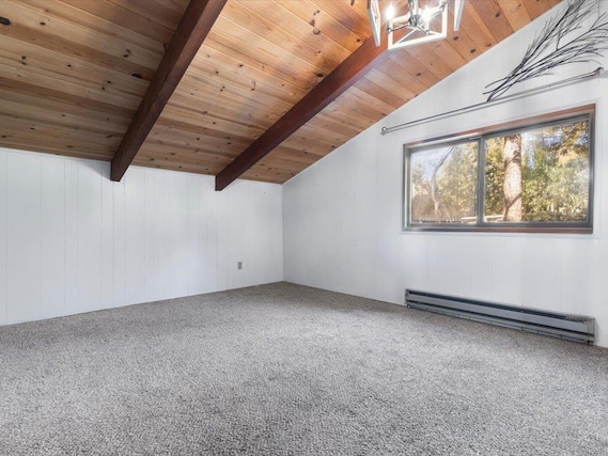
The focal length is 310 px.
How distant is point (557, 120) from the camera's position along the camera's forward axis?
260 centimetres

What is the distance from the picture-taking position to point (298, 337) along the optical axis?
2.54 m

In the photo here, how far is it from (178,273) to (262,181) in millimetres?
1822

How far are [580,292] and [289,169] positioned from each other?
136 inches

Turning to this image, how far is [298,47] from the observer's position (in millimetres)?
2488

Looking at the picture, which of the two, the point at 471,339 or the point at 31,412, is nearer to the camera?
the point at 31,412

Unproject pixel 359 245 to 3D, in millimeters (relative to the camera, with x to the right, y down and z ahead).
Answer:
(709, 218, 3972)

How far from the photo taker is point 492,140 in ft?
9.75

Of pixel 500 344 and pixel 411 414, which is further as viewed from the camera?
pixel 500 344

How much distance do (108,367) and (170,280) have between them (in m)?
1.97

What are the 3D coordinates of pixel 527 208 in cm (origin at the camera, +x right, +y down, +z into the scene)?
(198, -17, 277)

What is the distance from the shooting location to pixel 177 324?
2886 mm

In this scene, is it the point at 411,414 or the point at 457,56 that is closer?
the point at 411,414

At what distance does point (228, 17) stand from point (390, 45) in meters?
1.16

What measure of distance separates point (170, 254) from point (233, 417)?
9.23ft

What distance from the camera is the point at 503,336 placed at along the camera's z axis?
255 cm

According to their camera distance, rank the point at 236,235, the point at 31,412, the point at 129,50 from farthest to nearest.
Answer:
1. the point at 236,235
2. the point at 129,50
3. the point at 31,412

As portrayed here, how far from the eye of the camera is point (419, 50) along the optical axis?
2.72 metres

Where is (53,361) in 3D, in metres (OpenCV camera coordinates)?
(-1.69, 0.90, 2.07)

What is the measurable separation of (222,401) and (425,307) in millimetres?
2402

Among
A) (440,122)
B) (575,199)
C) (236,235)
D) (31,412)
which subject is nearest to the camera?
(31,412)

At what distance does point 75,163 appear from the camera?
3.21 metres

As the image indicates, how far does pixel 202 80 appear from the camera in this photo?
8.40 feet
